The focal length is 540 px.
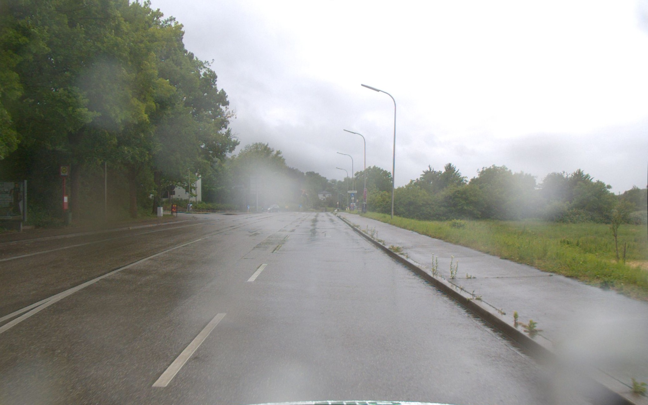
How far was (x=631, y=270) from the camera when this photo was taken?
918 centimetres

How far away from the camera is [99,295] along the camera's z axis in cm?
866

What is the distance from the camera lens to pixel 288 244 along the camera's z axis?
752 inches

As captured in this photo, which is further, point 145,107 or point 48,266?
point 145,107

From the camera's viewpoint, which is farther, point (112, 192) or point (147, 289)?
point (112, 192)

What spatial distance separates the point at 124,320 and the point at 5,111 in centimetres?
1232

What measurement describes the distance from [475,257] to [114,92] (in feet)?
53.2

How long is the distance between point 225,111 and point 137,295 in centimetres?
4885

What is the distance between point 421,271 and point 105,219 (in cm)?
3043

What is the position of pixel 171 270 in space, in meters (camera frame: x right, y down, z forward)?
(-3.45, 1.48, 11.92)

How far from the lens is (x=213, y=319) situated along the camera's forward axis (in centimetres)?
690

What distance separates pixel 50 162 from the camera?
34188mm

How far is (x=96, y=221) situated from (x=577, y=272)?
31534 mm

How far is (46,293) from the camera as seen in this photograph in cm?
899

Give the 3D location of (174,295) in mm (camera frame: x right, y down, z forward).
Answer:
(-2499, 1486, 8835)

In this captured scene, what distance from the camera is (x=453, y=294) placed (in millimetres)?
9251

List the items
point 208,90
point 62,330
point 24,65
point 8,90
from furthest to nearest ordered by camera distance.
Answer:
1. point 208,90
2. point 24,65
3. point 8,90
4. point 62,330

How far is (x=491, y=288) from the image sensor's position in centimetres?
892

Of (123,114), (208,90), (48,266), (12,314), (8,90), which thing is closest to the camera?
(12,314)

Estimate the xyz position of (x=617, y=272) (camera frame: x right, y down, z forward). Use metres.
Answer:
(4.94, 1.20, 9.36)

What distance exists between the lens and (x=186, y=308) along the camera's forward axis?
24.8 feet

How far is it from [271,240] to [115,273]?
32.4 ft

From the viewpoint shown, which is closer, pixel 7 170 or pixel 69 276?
pixel 69 276
